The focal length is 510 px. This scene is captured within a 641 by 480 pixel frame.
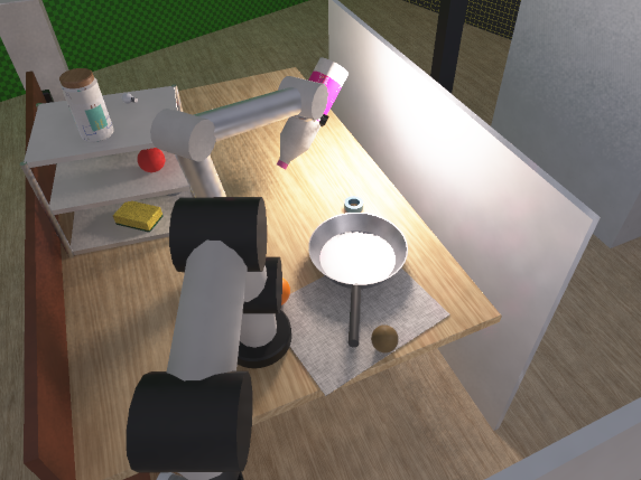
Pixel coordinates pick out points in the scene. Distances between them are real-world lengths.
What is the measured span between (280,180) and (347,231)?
29.1cm

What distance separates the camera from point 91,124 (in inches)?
43.30

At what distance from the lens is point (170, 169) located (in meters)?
1.288

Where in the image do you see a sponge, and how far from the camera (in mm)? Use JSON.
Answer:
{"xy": [138, 216], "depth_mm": 1323}

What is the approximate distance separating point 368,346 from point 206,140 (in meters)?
0.535

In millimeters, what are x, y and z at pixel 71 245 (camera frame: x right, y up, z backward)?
(-625, -13, -1302)

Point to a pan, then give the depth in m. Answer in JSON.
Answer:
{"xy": [358, 256], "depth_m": 1.261}

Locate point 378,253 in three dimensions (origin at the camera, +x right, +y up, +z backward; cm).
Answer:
(14.4, -3.3, -126.7)

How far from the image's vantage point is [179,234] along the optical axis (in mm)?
691

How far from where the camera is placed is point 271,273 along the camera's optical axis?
3.045 feet

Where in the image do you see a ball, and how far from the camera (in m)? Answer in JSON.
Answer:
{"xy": [384, 338], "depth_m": 1.039}

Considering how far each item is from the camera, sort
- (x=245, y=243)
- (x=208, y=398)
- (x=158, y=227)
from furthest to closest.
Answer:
(x=158, y=227) → (x=245, y=243) → (x=208, y=398)

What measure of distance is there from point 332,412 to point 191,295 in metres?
1.206

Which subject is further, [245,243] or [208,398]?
[245,243]

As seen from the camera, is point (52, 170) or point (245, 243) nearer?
point (245, 243)

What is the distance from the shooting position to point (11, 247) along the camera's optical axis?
2301 millimetres

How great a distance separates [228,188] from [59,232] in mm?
443

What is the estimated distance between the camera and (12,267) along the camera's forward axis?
221.8 centimetres

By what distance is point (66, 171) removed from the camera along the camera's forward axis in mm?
1290

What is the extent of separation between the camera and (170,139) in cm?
89.5
